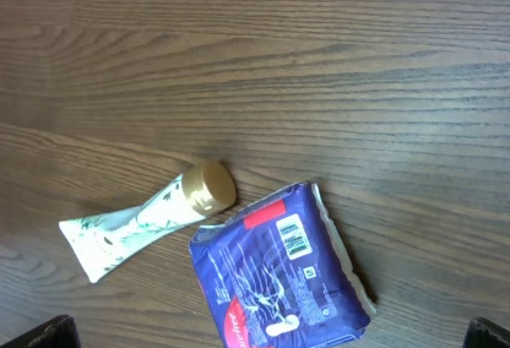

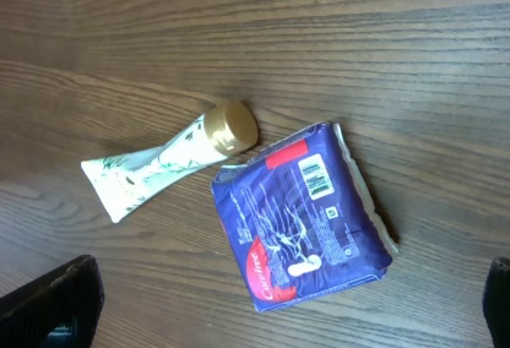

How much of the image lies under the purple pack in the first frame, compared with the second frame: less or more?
less
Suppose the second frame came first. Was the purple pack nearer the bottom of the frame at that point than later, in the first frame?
no
